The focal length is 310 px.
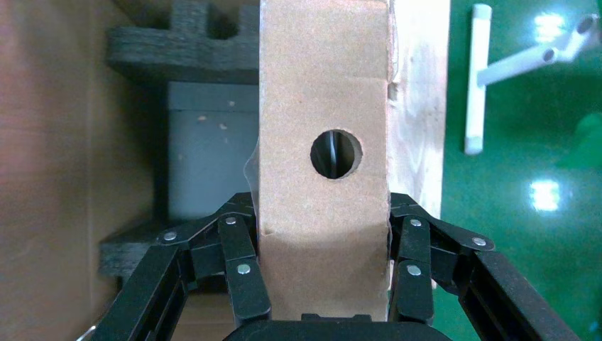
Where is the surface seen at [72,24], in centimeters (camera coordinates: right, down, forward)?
(-23.3, -15.1, 30.9)

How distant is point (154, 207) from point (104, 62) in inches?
8.77

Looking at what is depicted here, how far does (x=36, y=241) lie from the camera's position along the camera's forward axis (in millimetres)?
264

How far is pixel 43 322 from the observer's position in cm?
27.9

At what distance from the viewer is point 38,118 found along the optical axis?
0.874 ft

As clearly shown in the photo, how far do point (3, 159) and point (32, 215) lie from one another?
5.3 centimetres

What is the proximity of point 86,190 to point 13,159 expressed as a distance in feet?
0.309

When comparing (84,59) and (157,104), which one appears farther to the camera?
(157,104)

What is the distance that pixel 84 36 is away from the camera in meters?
0.329

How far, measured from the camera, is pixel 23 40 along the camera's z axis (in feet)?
0.831

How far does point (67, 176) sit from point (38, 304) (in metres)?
0.116

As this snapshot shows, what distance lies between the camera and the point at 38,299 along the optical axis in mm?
271

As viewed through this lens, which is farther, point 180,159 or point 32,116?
point 180,159

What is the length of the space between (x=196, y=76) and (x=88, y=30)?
12.5 centimetres

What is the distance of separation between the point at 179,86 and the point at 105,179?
0.538ft

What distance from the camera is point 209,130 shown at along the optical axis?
0.463 meters

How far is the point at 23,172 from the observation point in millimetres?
249

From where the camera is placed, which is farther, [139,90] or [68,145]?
[139,90]

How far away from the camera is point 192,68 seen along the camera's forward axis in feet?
1.265

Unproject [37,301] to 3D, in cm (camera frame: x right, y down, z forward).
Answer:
(-23.3, 11.2, 27.0)

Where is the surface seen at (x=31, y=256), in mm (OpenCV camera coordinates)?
(-229, 69, 259)
